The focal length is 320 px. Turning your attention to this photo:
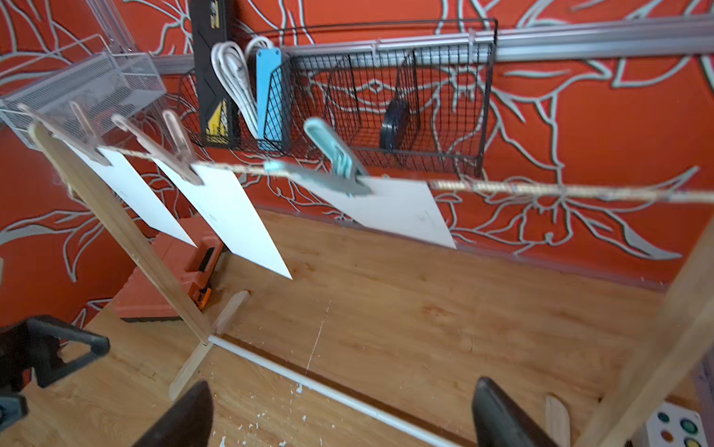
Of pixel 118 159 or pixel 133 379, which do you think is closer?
pixel 118 159

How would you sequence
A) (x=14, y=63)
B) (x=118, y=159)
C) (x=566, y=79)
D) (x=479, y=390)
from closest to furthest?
(x=479, y=390), (x=118, y=159), (x=566, y=79), (x=14, y=63)

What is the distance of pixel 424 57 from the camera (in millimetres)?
480

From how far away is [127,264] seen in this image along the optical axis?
846 mm

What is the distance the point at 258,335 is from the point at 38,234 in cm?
53.0

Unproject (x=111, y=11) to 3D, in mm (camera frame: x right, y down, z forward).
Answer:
(-561, -451, 687)

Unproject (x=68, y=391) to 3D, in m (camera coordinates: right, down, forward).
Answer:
(-0.576, 0.312, 0.615)

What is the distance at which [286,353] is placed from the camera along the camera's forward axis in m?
0.601

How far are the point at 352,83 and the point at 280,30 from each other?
16.2cm

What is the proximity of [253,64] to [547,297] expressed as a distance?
67.7 cm

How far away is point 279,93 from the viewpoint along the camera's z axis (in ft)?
1.749

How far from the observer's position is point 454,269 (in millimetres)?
671

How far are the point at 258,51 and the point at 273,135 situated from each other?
13.8cm

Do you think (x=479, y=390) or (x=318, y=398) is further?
(x=318, y=398)

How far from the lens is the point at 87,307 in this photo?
774 mm

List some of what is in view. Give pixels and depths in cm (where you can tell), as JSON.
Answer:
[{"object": "string", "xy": [587, 191]}, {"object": "teal peg", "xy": [337, 158], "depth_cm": 17.8}]

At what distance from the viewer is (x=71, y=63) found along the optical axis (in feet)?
2.166

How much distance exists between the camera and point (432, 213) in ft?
0.663
